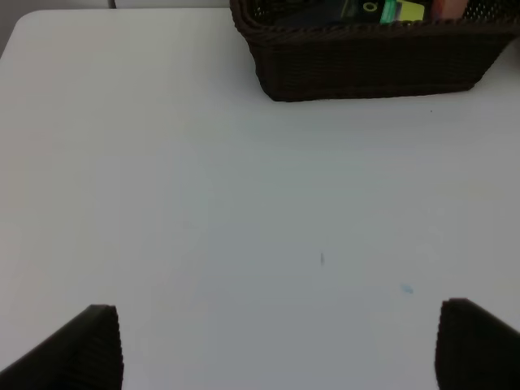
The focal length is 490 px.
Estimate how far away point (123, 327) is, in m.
0.39
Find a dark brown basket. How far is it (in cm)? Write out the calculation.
Pixel: (398, 58)
Opposite edges: (250, 50), (501, 50)
Apparent span = 501 - 250 = 251 px
Physical span ≈ 24.5 cm
Depth = focal length * physical span / apparent span = 490 * 24.5 / 251 = 47.8 cm
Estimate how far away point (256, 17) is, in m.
0.53
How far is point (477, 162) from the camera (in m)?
0.49
